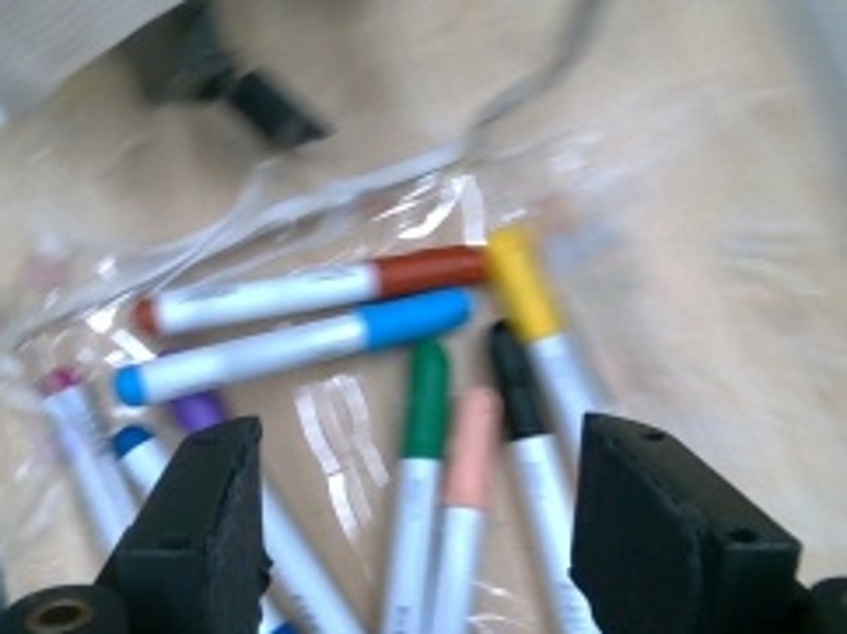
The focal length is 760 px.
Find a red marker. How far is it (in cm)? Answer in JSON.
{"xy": [218, 306], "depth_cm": 27.9}
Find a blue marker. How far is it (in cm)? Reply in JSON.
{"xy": [386, 324], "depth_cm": 28.3}
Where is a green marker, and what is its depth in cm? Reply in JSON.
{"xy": [421, 467], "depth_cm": 27.6}
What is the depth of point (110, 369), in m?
0.286
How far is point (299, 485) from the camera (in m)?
0.286
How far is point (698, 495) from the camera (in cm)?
7.8
